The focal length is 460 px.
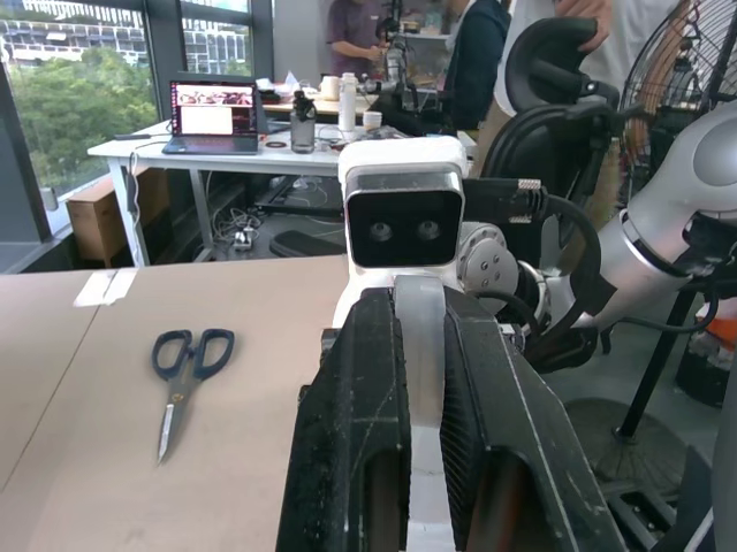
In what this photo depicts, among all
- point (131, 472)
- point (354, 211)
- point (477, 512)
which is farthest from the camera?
point (131, 472)

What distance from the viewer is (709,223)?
26.1 centimetres

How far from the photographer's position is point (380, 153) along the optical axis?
14.9cm

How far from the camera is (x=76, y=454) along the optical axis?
335mm

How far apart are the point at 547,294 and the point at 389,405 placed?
281mm

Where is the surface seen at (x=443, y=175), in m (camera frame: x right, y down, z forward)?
(0.024, -0.032, 0.145)

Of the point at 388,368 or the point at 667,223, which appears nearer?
the point at 388,368

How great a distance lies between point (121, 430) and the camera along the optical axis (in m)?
0.36

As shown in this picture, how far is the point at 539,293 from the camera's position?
0.31 m

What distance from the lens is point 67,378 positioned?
40.2cm

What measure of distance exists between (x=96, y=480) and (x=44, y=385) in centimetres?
12.5

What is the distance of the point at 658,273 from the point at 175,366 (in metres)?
0.39

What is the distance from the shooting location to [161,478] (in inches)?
12.72

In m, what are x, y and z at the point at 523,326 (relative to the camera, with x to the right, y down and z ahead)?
(0.103, 0.034, 0.306)

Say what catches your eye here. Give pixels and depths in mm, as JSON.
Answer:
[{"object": "whitish plunger", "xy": [420, 334], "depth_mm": 87}]

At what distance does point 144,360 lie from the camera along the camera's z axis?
1.406ft

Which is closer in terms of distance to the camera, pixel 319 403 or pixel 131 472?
pixel 319 403
